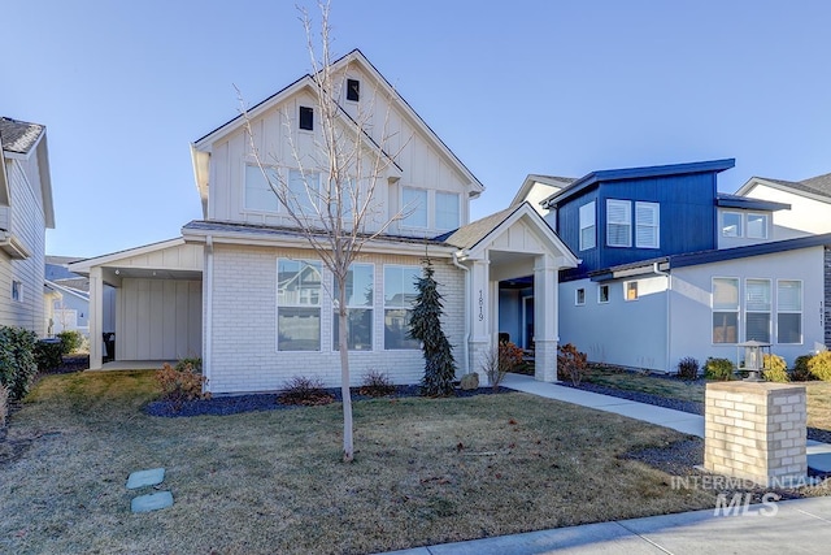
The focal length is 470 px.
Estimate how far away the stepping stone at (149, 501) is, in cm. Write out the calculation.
Endpoints: (130, 507), (173, 497)
True size ≈ 38.2 cm
Apparent size = sqrt((173 - 130)^2 + (507 - 497)^2) = 44 px
Distance from the camera = focal length * true size / apparent size = 470 * 38.2 / 44 = 408.0 cm
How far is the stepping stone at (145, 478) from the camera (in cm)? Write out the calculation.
Endpoints: (126, 481), (164, 476)
True size ≈ 38.8 cm
Apparent size = sqrt((164 - 126)^2 + (481 - 476)^2) = 38 px
Distance from the camera = focal length * true size / apparent size = 470 * 38.8 / 38 = 479.9 cm
